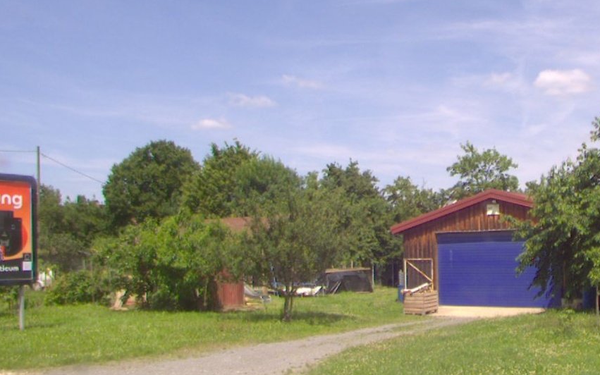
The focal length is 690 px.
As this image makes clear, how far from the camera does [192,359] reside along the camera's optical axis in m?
15.3

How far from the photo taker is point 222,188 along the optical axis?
59388 mm

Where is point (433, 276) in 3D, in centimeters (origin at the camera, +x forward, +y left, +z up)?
(3104, -607, -389)

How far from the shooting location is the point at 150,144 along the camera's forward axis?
6829 cm

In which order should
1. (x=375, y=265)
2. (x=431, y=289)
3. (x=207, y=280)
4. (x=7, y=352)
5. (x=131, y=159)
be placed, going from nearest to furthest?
(x=7, y=352), (x=207, y=280), (x=431, y=289), (x=375, y=265), (x=131, y=159)

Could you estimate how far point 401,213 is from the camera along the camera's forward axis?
51.2 metres

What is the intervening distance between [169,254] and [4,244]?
554 cm

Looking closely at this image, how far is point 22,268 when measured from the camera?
20.3 metres

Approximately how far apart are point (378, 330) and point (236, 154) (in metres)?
42.7

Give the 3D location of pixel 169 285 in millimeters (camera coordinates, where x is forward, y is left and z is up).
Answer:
(24676, 4335, -3255)

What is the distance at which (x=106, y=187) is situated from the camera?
2622 inches

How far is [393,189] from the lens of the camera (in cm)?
6406

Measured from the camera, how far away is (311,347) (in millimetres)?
16789

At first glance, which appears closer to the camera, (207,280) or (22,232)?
(22,232)

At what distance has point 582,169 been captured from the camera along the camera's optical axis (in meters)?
22.5

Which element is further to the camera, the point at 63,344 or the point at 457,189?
the point at 457,189

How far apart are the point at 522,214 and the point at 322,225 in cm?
1088

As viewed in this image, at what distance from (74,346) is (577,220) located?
1515 cm

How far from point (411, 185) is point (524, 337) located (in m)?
51.4

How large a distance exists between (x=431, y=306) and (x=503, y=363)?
16755 mm

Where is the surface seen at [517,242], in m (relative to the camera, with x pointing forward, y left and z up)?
(24.10, -7.81, -1.84)

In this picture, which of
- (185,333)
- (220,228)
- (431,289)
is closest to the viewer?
(185,333)
